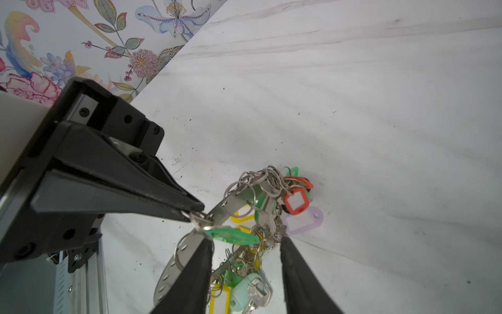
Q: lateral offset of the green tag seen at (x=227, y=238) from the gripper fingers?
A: From here, 0.4 inches to the left.
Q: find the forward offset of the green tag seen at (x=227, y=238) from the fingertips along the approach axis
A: That'd be 0.4 inches.
